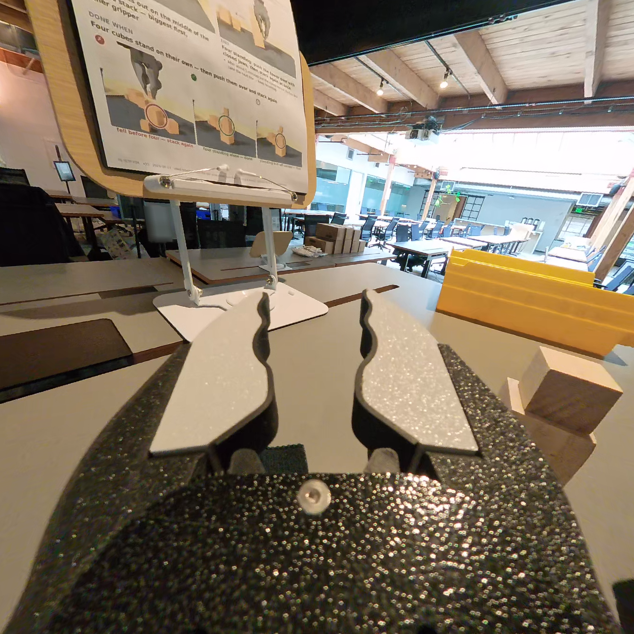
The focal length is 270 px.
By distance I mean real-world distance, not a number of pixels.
Distance (the point at [244, 268], the point at [479, 280])	1.709 m
the point at [479, 280] z-depth	0.466 m
distance between the point at [50, 77] and the point at [568, 321]	0.704 m
